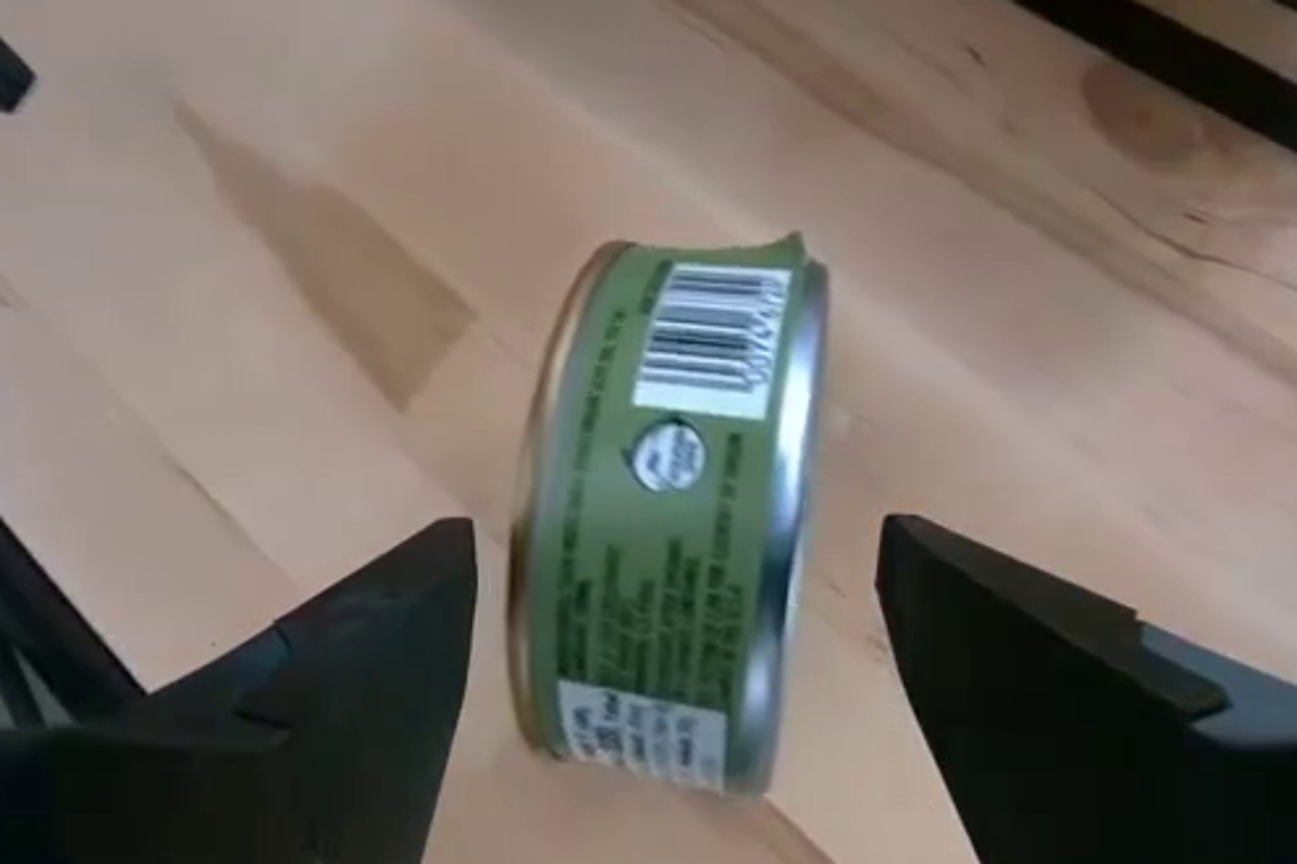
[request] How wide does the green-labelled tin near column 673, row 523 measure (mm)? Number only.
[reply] 35
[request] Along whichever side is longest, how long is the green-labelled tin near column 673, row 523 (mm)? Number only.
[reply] 70
